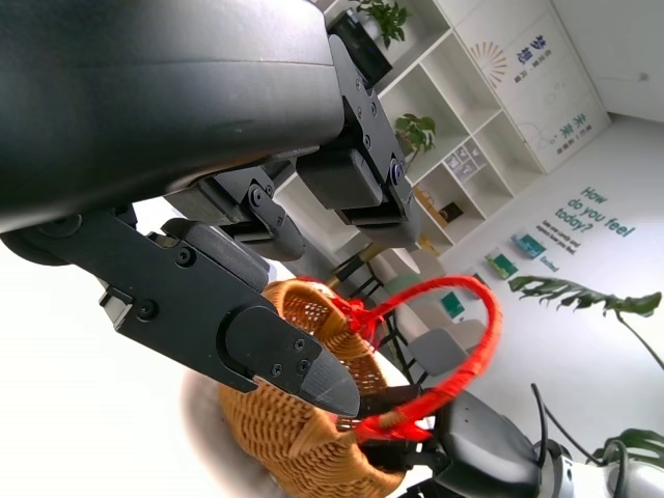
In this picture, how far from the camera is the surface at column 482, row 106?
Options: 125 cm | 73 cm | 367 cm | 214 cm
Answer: 367 cm
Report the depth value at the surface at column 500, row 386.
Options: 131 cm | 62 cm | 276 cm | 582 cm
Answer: 276 cm
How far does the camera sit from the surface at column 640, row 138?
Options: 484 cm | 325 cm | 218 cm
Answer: 325 cm
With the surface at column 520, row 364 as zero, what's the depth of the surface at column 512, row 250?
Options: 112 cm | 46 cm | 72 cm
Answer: 72 cm
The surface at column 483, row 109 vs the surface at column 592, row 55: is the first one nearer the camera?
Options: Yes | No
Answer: No
